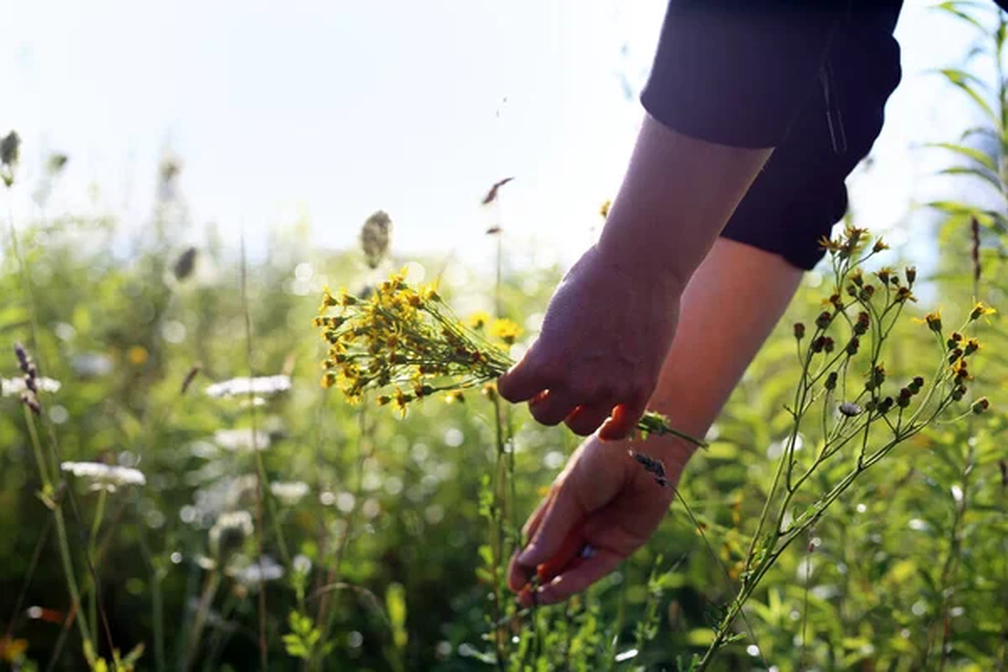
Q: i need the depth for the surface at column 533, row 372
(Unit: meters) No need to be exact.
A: 0.83m
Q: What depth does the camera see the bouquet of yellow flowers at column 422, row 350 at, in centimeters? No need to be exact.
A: 87cm
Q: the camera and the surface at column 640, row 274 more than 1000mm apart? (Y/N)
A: N
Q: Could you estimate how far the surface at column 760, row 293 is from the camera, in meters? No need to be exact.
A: 1.01m
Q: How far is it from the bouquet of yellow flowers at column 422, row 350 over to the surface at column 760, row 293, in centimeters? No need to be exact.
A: 26cm
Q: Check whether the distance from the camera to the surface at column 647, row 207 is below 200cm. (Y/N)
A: Y
